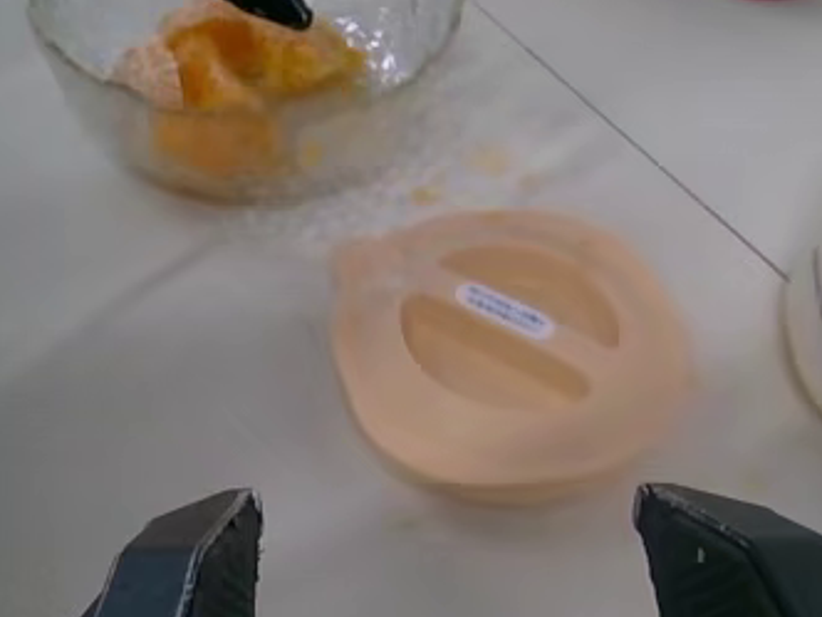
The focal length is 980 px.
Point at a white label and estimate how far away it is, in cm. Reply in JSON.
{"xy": [484, 301], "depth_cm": 35.8}
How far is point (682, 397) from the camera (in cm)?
36.0
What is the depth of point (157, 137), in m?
0.395
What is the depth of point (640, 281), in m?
0.384
